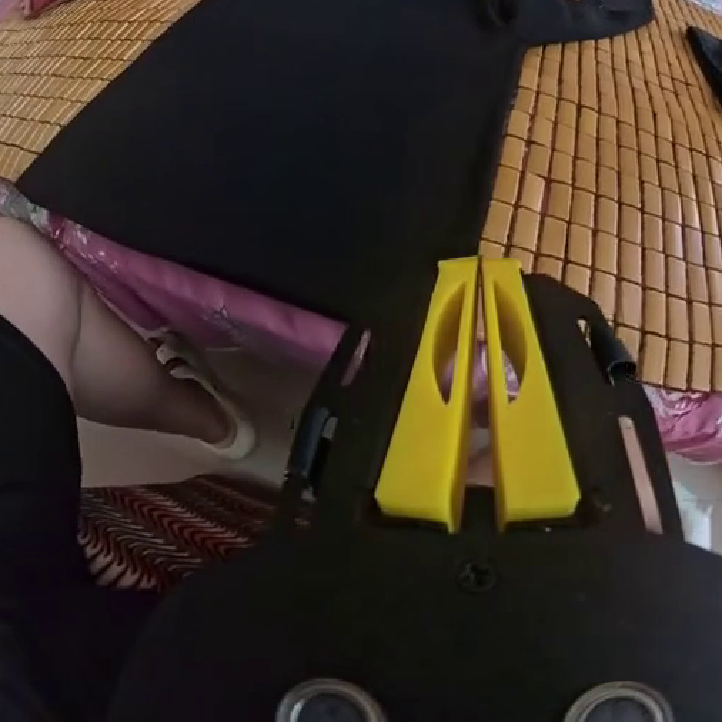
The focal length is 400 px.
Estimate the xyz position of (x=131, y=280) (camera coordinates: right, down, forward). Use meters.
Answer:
(-0.258, -0.073, 0.416)

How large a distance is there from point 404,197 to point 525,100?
8.20 inches

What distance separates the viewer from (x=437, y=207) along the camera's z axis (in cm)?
34.3

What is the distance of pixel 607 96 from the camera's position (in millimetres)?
362

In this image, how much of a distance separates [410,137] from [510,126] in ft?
0.376

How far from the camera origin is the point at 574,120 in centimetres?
35.4

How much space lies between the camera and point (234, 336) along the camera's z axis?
0.434 meters

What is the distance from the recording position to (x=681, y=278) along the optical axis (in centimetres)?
30.0

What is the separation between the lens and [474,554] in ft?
0.176

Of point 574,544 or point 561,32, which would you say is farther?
point 561,32

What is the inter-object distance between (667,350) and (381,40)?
49.9cm

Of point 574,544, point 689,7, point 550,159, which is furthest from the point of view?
point 689,7

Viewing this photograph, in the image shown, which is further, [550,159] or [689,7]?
[689,7]

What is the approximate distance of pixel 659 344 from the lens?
0.291 meters

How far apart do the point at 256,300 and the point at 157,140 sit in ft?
0.772

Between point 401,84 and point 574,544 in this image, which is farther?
point 401,84

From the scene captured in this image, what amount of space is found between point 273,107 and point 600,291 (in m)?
0.398

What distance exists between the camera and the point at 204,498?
614 millimetres

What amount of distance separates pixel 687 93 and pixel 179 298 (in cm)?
73.8

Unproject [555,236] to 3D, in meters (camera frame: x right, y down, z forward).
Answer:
(0.177, -0.112, 0.324)

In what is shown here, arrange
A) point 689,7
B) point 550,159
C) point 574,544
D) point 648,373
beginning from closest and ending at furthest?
1. point 574,544
2. point 648,373
3. point 550,159
4. point 689,7

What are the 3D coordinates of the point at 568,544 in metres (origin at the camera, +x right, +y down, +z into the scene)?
(0.027, 0.028, 0.050)

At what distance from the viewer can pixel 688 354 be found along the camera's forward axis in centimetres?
28.4
